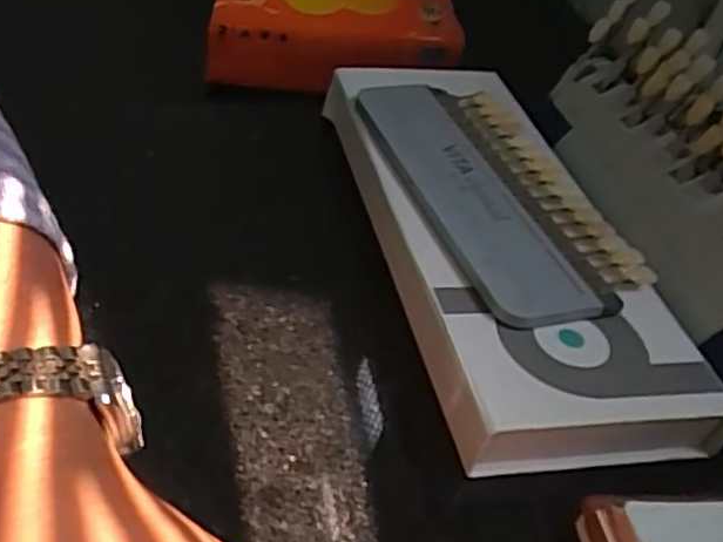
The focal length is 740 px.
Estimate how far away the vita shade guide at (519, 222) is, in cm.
31.0
